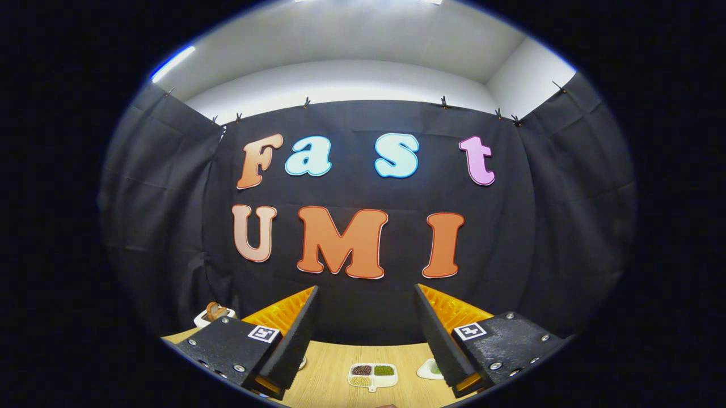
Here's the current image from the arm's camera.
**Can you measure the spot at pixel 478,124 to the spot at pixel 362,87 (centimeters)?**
Close to 71.3 cm.

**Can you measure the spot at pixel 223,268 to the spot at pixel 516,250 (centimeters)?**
Close to 147.2 cm.

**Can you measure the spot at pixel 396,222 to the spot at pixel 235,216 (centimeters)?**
Close to 76.5 cm.

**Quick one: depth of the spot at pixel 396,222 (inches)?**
Approximately 27.3 in.

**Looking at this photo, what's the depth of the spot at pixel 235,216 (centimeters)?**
Somewhere near 75.2 cm.

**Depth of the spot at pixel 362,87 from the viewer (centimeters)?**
It's roughly 88.4 cm from the lens.

